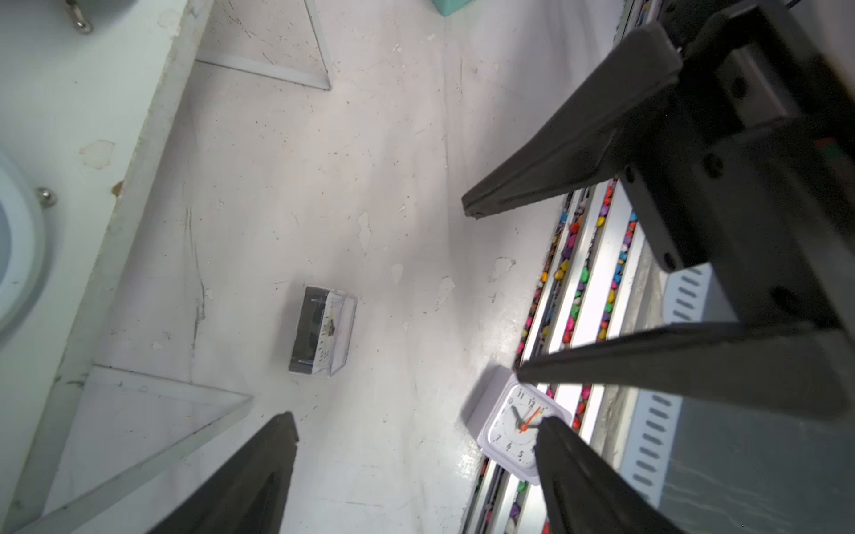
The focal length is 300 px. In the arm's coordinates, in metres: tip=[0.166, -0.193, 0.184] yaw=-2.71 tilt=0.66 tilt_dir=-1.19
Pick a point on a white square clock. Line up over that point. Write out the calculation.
White square clock: pixel (512, 408)
Where the gripper would land: (414, 365)
Gap right in the image ~ 0.080 m
Gap up in the image ~ -0.031 m
Image right, in the arm's axes = (cos(yaw), sin(yaw)) = (cos(-2.71), sin(-2.71)) = (-0.908, -0.418)
Image up, in the arm's axes = (-sin(yaw), cos(yaw)) = (0.418, -0.908)
Move = gap right * image right + gap up * image up = 0.080 * (-0.908, -0.418) + (-0.031) * (0.418, -0.908) = (-0.086, -0.005) m
New position = tip + move = (0.166, -0.193) + (-0.086, -0.005) = (0.080, -0.198) m
Length of the move = sqrt((-0.086)**2 + (-0.005)**2) = 0.086 m
Lined up already (within 0.02 m)? 0.086 >= 0.02, so no
